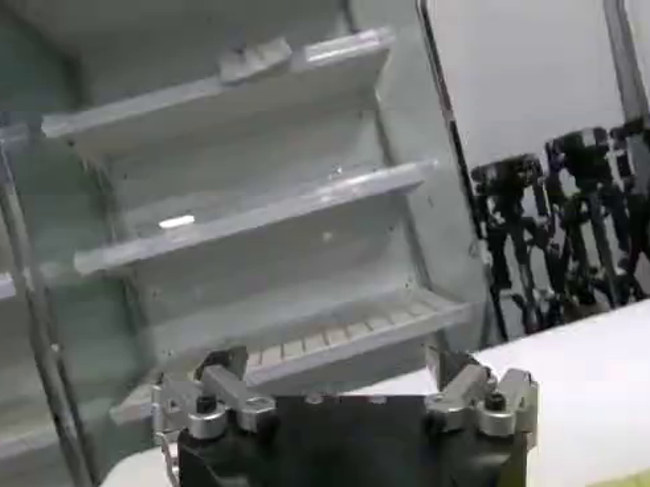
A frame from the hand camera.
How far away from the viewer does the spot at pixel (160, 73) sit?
55.8 inches
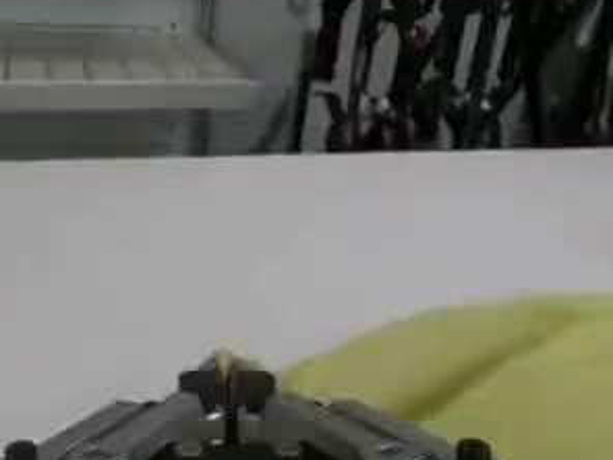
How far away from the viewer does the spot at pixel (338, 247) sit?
16.8 inches
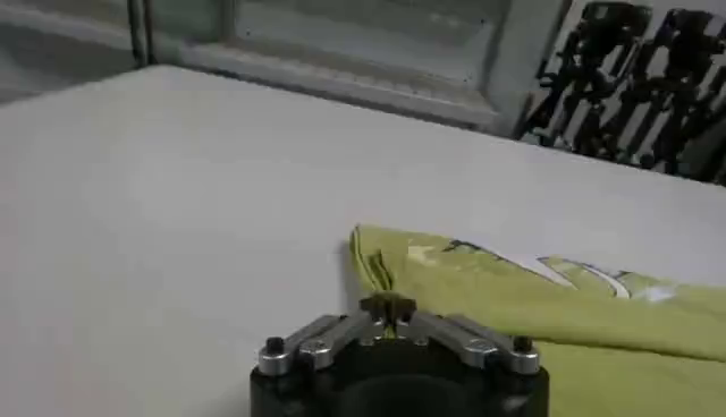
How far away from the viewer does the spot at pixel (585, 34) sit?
43.7 inches
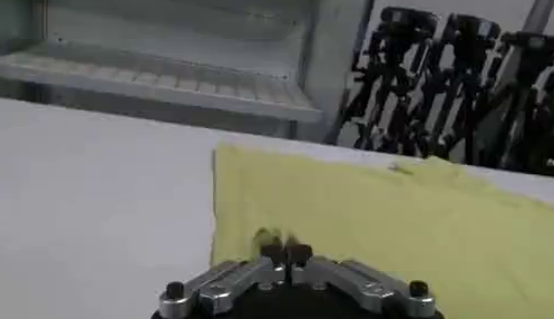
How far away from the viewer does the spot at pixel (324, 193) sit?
17.9 inches
